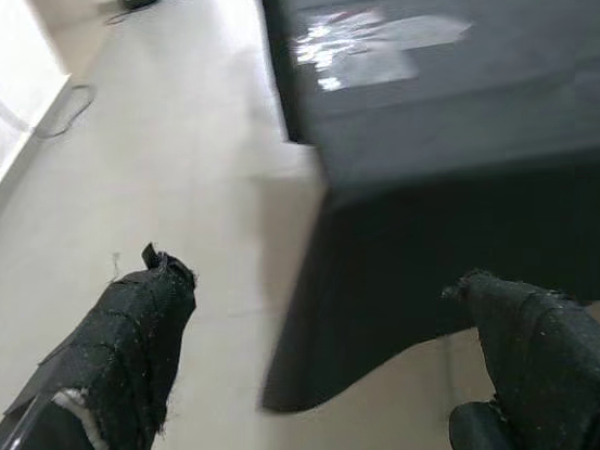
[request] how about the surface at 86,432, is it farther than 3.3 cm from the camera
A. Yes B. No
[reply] A
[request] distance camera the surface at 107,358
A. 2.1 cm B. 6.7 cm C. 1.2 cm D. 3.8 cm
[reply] B
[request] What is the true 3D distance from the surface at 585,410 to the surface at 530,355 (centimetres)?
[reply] 1.4 cm.
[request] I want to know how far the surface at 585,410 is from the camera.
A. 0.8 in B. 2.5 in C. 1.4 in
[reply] B
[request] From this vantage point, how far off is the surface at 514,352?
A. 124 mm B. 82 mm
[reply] B
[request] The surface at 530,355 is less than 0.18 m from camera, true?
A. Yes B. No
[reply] A
